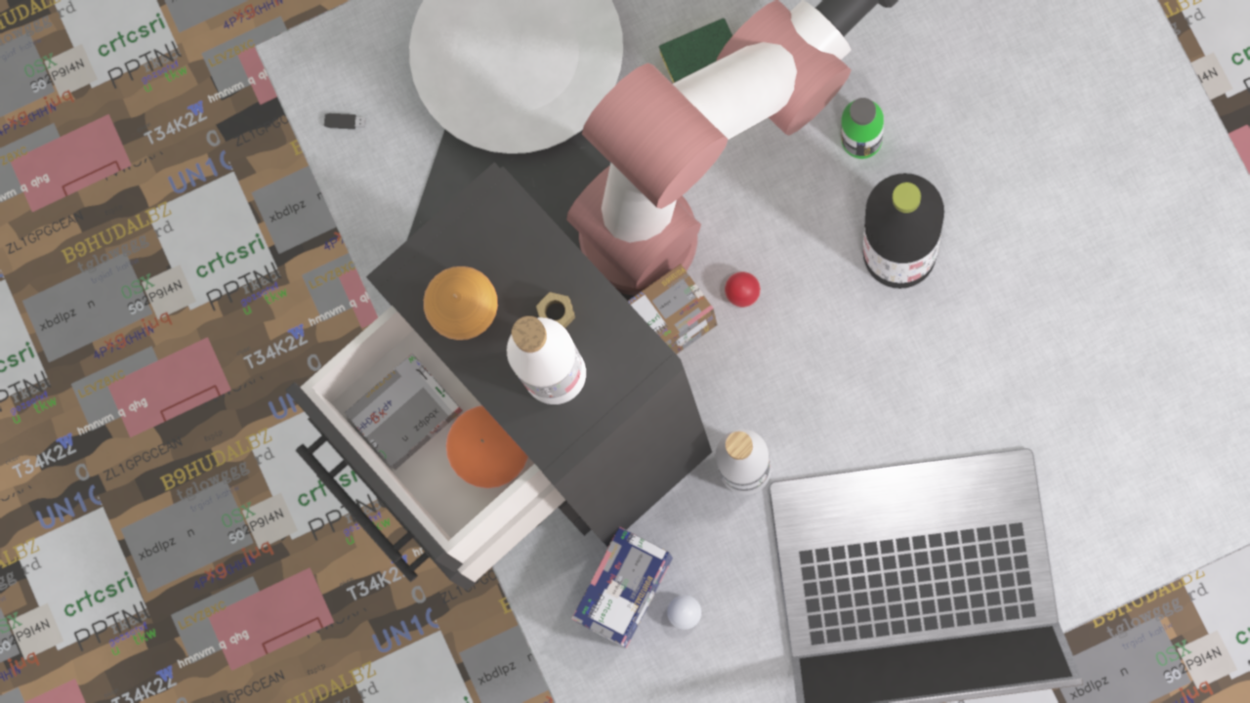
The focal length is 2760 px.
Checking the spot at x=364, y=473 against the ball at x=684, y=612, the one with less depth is the spot at x=364, y=473.
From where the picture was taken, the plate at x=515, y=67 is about 3.36 m away.
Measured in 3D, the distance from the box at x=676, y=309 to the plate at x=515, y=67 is 0.39 m.
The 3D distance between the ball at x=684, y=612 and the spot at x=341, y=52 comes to 0.81 m.
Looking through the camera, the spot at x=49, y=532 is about 3.98 m away.
